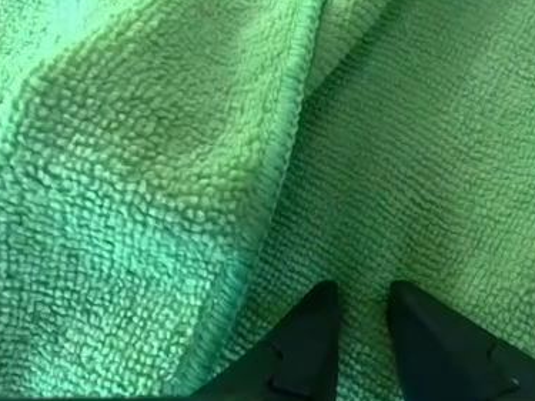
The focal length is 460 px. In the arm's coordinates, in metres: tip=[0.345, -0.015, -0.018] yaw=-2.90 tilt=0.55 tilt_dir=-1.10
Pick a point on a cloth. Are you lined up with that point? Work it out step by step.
Cloth: pixel (360, 306)
Going straight down, the gripper lands at: (372, 304)
Offset right in the image ≈ -0.002 m
Offset up in the image ≈ 0.000 m
Image right, in the arm's axes = (cos(yaw), sin(yaw)) = (cos(-2.90), sin(-2.90)) = (-0.971, -0.239)
Image up, in the arm's axes = (-sin(yaw), cos(yaw)) = (0.239, -0.971)
Move = offset right · image right + offset up · image up = -0.002 · (-0.971, -0.239) + 0.000 · (0.239, -0.971) = (0.002, 0.000) m
Goal = tip + move = (0.345, -0.015) + (0.002, 0.000) = (0.347, -0.015) m
Length of the move = √(0.002² + 0.000²) = 0.002 m
Lined up (within 0.02 m)? 0.002 < 0.02, so yes
